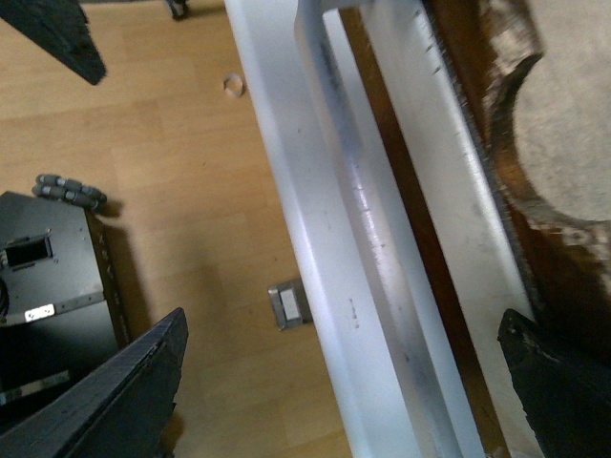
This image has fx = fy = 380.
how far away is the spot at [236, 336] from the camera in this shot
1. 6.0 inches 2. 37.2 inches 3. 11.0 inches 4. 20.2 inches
2
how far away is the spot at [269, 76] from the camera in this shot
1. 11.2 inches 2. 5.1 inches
1
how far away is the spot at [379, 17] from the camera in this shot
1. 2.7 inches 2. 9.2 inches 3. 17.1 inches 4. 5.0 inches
4
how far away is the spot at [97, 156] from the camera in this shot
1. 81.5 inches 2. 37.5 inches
2
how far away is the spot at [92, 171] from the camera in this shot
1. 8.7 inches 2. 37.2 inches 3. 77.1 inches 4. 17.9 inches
2
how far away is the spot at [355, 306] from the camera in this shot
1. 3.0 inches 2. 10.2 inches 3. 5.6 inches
2
